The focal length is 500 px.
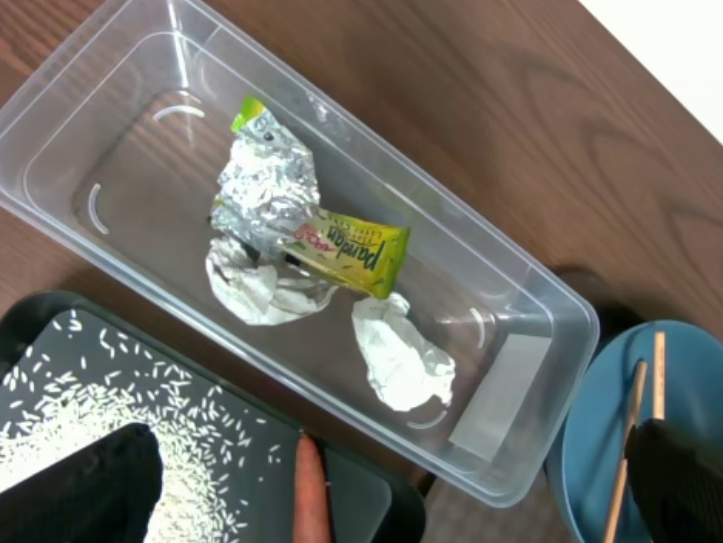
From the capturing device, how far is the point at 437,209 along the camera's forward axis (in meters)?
0.296

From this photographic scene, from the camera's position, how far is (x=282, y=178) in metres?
0.311

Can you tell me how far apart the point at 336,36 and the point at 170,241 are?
0.195 m

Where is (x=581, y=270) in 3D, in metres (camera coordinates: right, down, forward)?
(0.189, -0.001, 0.419)

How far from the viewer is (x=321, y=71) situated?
37.1 centimetres

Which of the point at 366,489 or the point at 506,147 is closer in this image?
the point at 366,489

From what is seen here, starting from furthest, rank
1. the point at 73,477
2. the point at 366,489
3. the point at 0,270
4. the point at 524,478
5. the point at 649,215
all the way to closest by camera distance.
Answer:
the point at 649,215 > the point at 366,489 > the point at 0,270 > the point at 524,478 > the point at 73,477

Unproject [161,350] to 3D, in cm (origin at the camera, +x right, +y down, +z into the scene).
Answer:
(-12.5, 5.0, 32.0)

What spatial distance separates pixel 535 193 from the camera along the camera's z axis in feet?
1.356

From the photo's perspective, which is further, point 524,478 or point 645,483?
point 524,478

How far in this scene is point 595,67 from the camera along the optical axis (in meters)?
0.445

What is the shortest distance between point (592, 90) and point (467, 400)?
0.300 metres

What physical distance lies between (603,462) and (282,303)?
30.0cm

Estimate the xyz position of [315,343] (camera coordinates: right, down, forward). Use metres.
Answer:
(-0.031, 0.049, 0.346)

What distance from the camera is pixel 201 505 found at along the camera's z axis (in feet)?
1.043

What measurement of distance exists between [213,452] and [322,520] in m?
0.082

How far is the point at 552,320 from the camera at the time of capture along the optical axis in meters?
0.324

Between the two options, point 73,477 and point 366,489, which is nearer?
point 73,477

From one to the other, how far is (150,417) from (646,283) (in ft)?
1.361

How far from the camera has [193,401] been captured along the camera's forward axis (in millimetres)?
322

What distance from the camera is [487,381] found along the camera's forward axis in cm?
36.5

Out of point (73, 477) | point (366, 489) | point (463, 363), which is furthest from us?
point (463, 363)

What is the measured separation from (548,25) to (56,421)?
0.480 m
